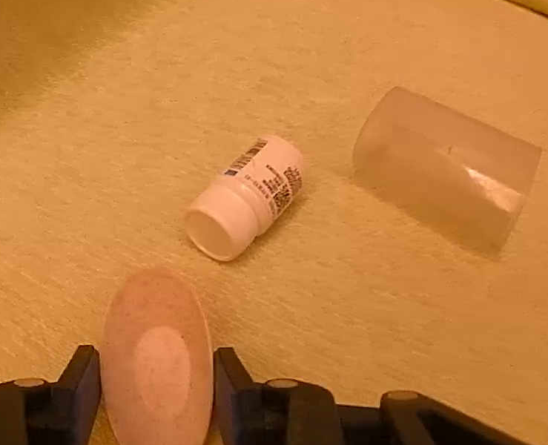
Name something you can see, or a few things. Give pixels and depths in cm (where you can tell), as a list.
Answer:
- frosted clear cup [446, 169]
- small white bottle [245, 196]: 19.2 cm
- pink spoon [159, 369]

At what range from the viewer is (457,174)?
8.45 inches

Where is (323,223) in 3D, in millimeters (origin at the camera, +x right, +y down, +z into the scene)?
(20, 0, 218)

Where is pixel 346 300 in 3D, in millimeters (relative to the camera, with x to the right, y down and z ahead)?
(26, 27, 196)

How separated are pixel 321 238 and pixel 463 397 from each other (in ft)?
0.265

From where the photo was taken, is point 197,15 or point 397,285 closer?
point 397,285

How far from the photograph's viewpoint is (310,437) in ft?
0.275

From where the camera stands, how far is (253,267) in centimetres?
20.2

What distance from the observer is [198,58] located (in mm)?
290

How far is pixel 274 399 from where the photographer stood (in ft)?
0.348

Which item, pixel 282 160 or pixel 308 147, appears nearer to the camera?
pixel 282 160

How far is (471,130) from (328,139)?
0.066m

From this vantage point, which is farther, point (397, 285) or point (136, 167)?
point (136, 167)

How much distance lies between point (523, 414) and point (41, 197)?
0.677 feet

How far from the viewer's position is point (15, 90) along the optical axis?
0.249 m

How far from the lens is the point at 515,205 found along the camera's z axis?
205 millimetres

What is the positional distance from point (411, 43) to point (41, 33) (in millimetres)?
211

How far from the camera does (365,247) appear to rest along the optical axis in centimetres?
21.2
